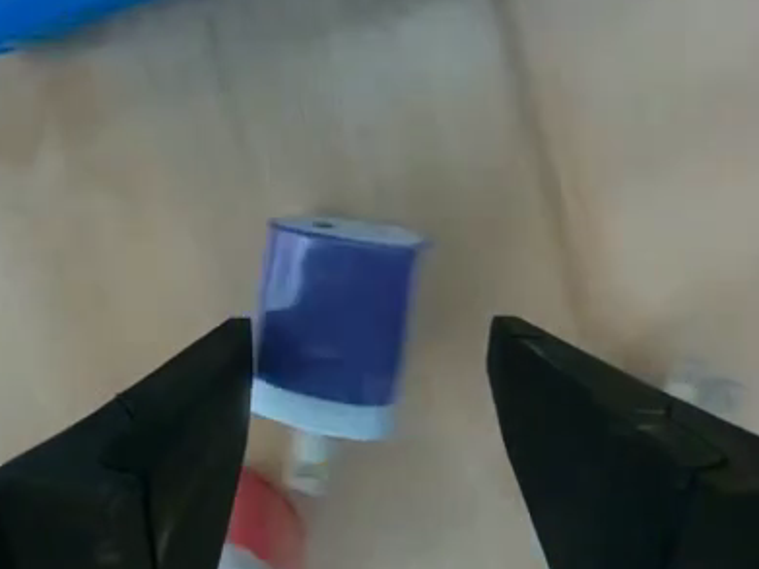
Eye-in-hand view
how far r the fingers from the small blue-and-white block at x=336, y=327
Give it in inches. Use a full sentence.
From the end effector fingertips to the small blue-and-white block at x=336, y=327 it is 0.3 in.
